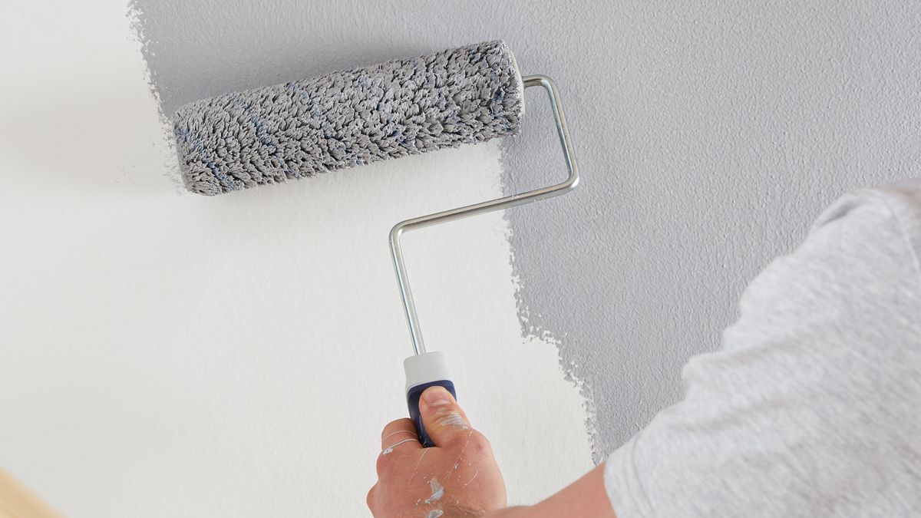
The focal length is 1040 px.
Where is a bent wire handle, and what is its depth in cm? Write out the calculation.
Position in the image: (482, 207)
Endpoints: (401, 296), (565, 119)
Span in the image = sqrt((565 - 401)**2 + (296 - 119)**2) = 241 px
True span ~ 17.7 cm
Depth = focal length * true span / span in the image = 1040 * 17.7 / 241 = 76.4 cm
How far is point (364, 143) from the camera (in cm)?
75.1
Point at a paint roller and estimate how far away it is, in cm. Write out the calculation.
Position in the image: (367, 138)
Endpoints: (176, 141), (571, 146)
Span in the image = sqrt((571 - 176)**2 + (146 - 141)**2) = 395 px
True span ~ 28.4 cm
Depth = focal length * true span / span in the image = 1040 * 28.4 / 395 = 74.8 cm
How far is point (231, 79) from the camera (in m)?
0.812
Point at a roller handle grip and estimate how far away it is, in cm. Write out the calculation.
Position in the image: (415, 407)
Endpoints: (419, 441), (431, 381)
Span in the image = sqrt((431 - 419)**2 + (441 - 381)**2) = 61 px
True span ~ 4.2 cm
Depth = focal length * true span / span in the image = 1040 * 4.2 / 61 = 71.6 cm
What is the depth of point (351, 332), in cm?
79.6
